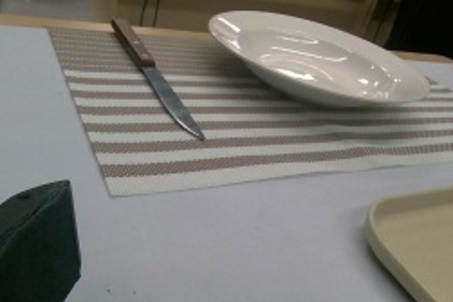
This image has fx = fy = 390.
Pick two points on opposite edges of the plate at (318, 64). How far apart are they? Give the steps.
Actual size ≈ 18.9 cm
Edge pixels: (210, 25), (414, 98)
Apparent size = √((414 − 210)² + (98 − 25)²) = 217 px
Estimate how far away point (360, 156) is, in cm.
29.0
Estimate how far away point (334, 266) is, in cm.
19.1
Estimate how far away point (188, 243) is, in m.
0.18
